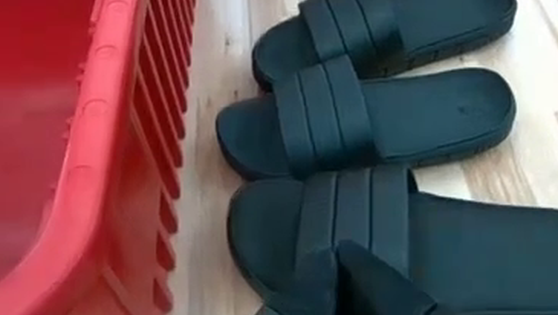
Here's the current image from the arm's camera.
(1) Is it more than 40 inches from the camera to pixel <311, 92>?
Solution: No
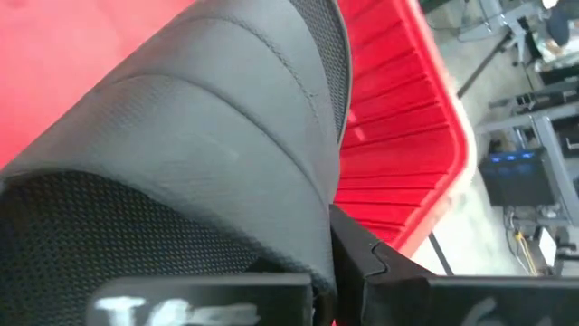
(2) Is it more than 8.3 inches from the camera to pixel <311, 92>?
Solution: No
